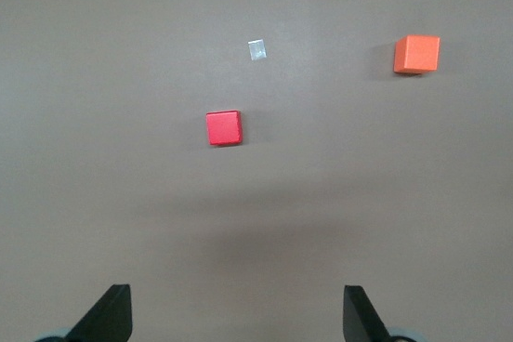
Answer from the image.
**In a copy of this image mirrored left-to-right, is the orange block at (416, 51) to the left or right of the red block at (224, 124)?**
left

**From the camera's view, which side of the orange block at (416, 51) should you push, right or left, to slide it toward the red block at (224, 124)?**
right

